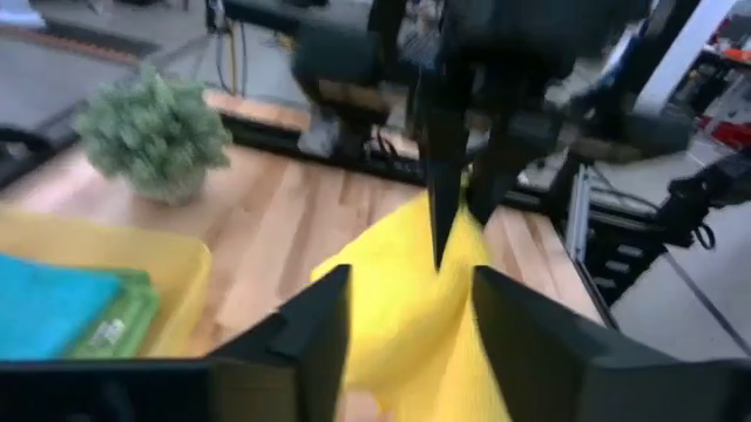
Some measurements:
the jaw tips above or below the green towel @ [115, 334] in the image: above
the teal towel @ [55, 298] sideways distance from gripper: left: 10.5 inches
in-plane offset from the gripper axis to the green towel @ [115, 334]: left: 8.7 inches, down: 5.4 inches
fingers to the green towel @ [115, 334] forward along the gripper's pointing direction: 6.0 inches
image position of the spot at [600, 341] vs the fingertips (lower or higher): lower
